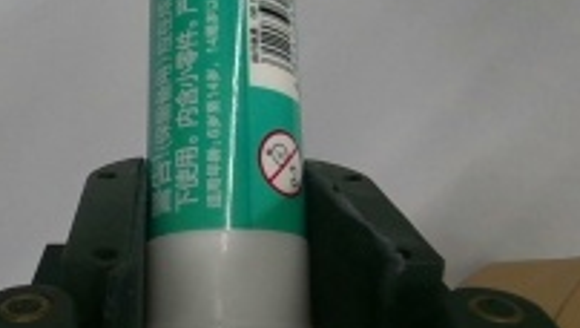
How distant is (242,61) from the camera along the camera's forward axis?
85mm

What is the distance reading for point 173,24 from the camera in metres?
0.089

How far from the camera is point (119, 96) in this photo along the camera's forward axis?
0.206 metres

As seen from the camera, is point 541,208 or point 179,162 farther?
point 541,208

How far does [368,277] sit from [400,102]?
0.182 metres

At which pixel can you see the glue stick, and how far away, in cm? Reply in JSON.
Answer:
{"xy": [225, 76], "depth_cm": 8.4}

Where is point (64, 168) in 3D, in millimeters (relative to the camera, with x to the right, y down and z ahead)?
(-73, 1, 194)

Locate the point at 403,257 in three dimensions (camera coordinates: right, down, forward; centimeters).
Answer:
(1.2, 1.0, 7.2)

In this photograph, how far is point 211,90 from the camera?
0.084m

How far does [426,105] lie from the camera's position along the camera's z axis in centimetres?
25.5

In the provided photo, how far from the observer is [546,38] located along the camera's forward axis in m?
0.287

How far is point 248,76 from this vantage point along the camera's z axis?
8.5 centimetres

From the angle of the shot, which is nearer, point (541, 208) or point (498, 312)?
point (498, 312)

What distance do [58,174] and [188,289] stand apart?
0.431ft

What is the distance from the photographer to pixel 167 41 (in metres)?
0.089

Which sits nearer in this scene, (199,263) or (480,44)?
(199,263)

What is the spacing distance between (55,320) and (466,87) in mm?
227

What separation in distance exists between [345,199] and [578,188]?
22.2cm
